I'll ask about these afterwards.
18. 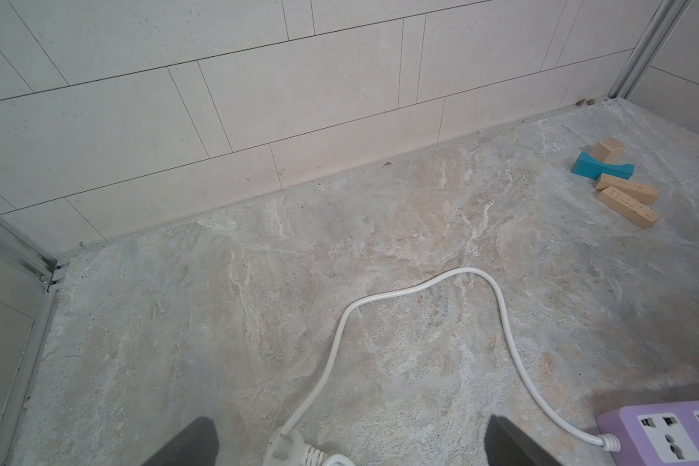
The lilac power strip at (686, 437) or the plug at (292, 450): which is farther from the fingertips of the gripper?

The lilac power strip.

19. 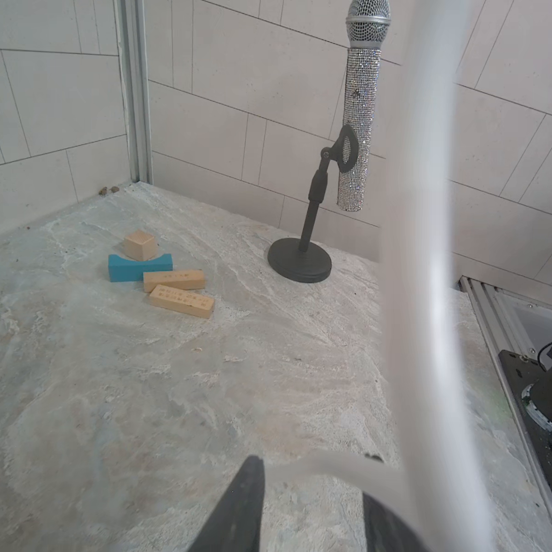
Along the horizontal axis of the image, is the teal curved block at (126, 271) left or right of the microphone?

Left.

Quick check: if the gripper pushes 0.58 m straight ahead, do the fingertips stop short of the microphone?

No.

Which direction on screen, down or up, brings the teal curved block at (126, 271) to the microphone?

Up.

